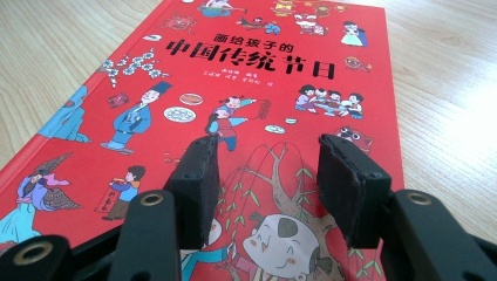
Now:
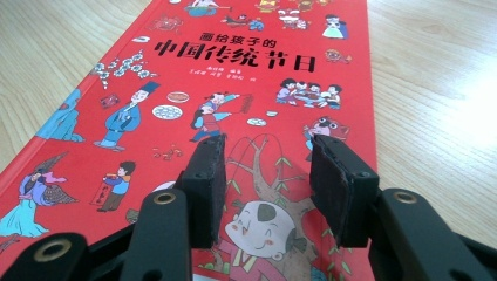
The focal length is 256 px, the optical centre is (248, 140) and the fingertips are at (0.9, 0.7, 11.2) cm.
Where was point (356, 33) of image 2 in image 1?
[376, 41]
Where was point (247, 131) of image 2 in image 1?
[265, 139]
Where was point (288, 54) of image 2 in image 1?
[307, 59]
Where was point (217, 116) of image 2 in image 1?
[233, 121]
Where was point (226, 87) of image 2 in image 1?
[242, 91]
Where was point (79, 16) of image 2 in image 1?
[87, 12]
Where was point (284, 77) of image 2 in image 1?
[302, 83]
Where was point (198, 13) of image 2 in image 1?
[212, 14]
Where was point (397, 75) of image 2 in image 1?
[418, 86]
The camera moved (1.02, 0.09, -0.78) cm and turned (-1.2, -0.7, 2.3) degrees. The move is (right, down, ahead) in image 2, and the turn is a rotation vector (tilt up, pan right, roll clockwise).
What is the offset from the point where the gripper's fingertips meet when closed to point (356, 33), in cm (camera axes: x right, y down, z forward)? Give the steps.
Same point in image 1: (376, 41)
Lens distortion: small
Corrected for the turn = (376, 41) rotated by (1.2, 0.7, -2.3) degrees = (377, 29)
Parallax in x = 377 − 356 = 21 px
Pixels from centre = 377 − 248 = 129 px
Depth = (focal length × move right − pixels from centre × move ahead) ÷ parallax = (256 × 1.02 − 129 × (-0.78)) ÷ 21 = (261.12 − (-100.62)) ÷ 21 = 361.74 ÷ 21 = 17.2 cm
Right of the camera ≈ 7.4 cm
Down from the camera ≈ -7.3 cm
Offset = (right, down, depth) − fingertips = (7.4, -7.3, 17.2) − (0.9, 0.7, 11.2) = (6.5, -8.0, 6.0) cm
Between the fingers? no
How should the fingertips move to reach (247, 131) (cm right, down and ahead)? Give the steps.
Same point in image 1: (265, 139)
Lens distortion: small
Corrected for the turn = (265, 139) rotated by (1.2, 0.7, -2.3) degrees = (268, 133)
Parallax in x = 268 − 247 = 21 px
Pixels from centre = 268 − 248 = 20 px
Depth = (focal length × move right − pixels from centre × move ahead) ÷ parallax = (256 × 1.02 − 20 × (-0.78)) ÷ 21 = (261.12 − (-15.6)) ÷ 21 = 276.72 ÷ 21 = 13.2 cm
Right of the camera = (x − centre x) × depth ÷ focal length = (247 − 248) × 13.2 ÷ 256 = -0.1 cm
Down from the camera = (y − centre y) × depth ÷ focal length = (131 − 140) × 13.2 ÷ 256 = -0.5 cm
Offset = (right, down, depth) − fingertips = (-0.1, -0.5, 13.2) − (0.9, 0.7, 11.2) = (-1.0, -1.2, 2.0) cm
Between the fingers? no
